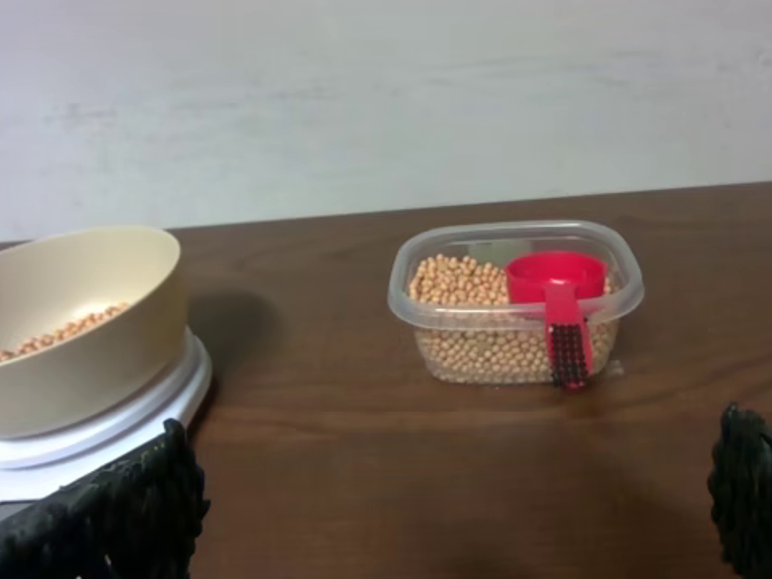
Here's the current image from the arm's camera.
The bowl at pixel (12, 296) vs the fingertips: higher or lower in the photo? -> The bowl at pixel (12, 296) is higher in the photo.
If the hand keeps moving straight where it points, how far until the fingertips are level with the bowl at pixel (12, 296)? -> It's 25.3 cm.
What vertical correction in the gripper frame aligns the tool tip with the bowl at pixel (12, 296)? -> You'd move 8.6 cm down.
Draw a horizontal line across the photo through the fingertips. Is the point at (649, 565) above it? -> No.
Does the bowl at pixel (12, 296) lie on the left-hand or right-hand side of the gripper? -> That's left.
